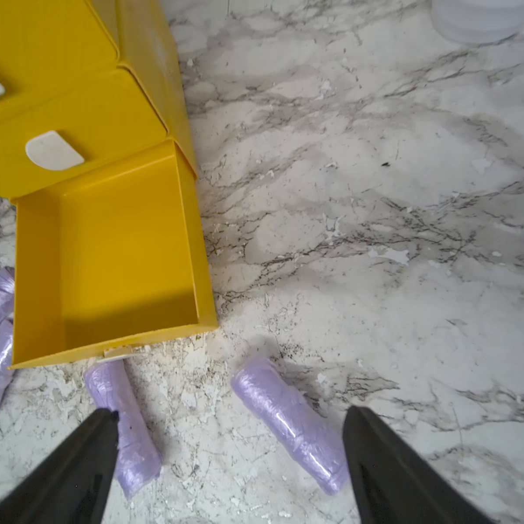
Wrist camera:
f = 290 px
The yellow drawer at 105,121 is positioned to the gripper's left.
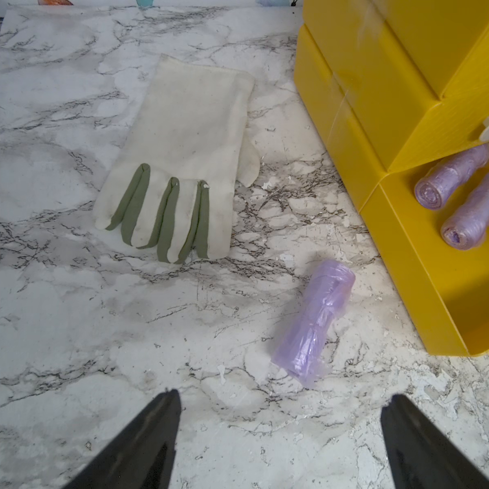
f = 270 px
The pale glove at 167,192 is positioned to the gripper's left.
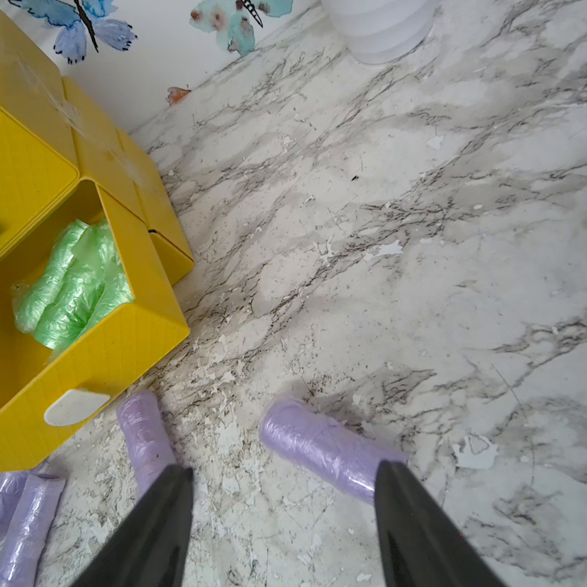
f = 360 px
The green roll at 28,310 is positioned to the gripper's left.
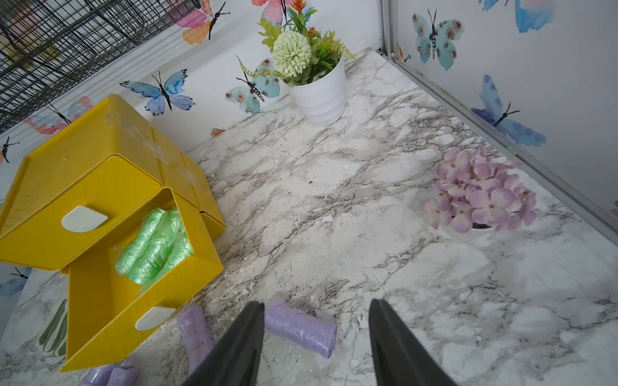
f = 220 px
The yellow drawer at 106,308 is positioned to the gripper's left.
